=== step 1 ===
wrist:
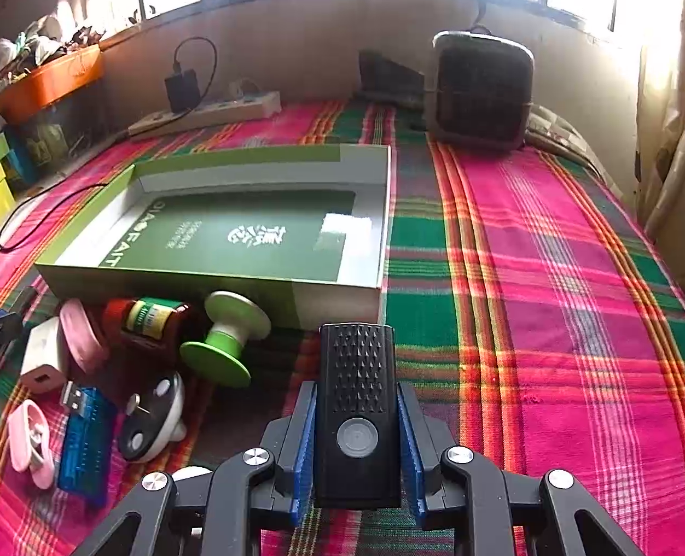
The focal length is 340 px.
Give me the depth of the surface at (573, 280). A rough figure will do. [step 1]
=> Maybe 185 millimetres.
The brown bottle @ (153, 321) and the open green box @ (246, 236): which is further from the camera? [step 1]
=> I think the open green box.
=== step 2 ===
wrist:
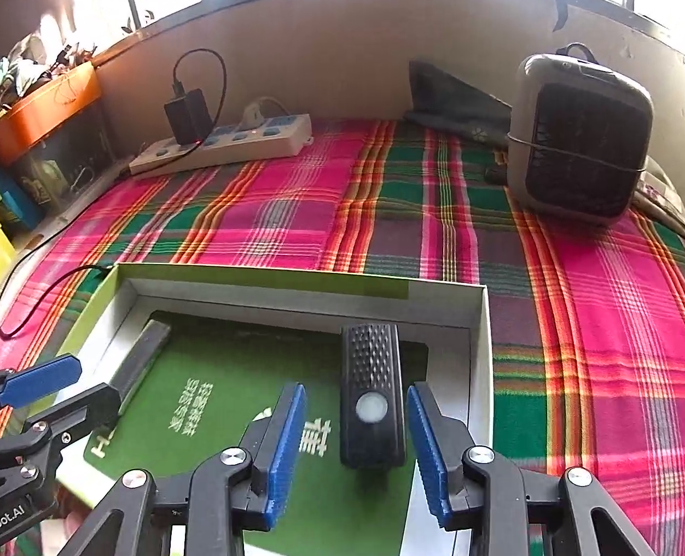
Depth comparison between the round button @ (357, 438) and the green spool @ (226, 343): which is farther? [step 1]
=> The green spool is farther.
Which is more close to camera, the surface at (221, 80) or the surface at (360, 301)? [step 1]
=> The surface at (360, 301) is closer.
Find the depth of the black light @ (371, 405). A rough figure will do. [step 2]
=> 129 millimetres.
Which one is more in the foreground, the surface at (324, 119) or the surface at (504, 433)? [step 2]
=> The surface at (504, 433) is closer.
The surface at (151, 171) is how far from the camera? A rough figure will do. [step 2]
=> Maybe 390 millimetres.
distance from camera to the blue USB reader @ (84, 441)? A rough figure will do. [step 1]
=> Roughly 101 millimetres from the viewpoint.
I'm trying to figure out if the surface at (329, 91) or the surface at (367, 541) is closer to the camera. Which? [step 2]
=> The surface at (367, 541), by the look of it.
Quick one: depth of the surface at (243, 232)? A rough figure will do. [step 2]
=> The camera is 262 millimetres from the surface at (243, 232).
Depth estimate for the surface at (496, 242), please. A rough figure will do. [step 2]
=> Somewhere near 224 millimetres.
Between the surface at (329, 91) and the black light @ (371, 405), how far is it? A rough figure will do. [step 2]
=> Just about 397 millimetres.
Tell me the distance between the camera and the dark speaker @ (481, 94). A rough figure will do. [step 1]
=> 290 millimetres.
